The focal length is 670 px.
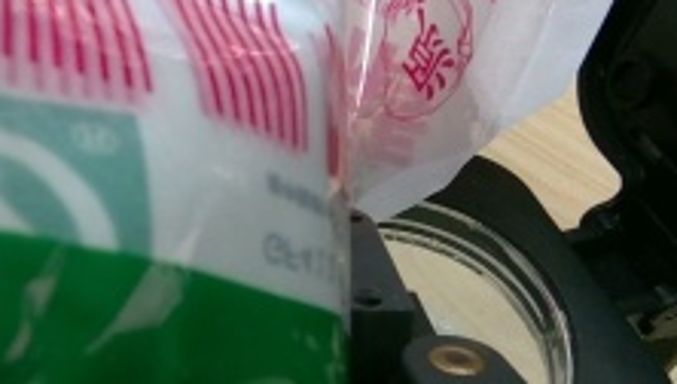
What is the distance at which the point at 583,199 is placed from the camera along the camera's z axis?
0.251m

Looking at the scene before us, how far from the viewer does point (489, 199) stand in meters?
0.133

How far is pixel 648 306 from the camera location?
0.119 meters

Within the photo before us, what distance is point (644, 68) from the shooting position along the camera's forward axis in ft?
0.406

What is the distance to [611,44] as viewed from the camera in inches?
5.13

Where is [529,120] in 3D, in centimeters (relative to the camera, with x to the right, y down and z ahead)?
(7.5, -2.8, 28.0)

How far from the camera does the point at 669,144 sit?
0.402ft

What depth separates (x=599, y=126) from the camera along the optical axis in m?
0.133

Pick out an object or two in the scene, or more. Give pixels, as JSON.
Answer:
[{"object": "green-and-white printed film", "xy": [44, 352]}]

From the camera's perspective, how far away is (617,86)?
13.0 centimetres
